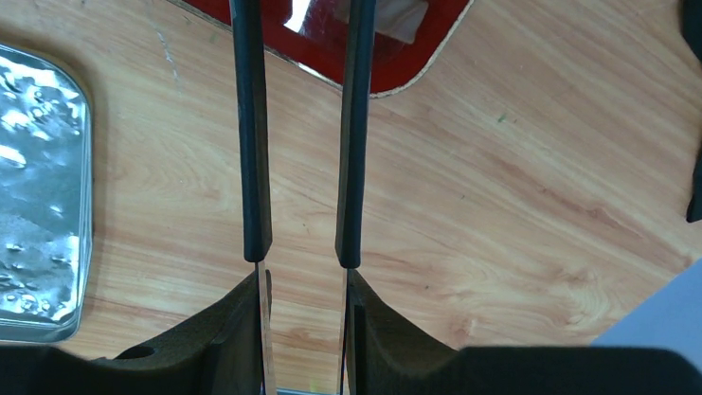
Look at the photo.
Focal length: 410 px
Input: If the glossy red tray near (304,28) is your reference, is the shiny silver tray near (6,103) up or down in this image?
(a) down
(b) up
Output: (a) down
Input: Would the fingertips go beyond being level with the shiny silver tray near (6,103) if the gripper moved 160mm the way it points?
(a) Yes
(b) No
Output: (a) Yes
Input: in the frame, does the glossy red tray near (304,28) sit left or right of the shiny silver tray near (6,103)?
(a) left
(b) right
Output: (b) right
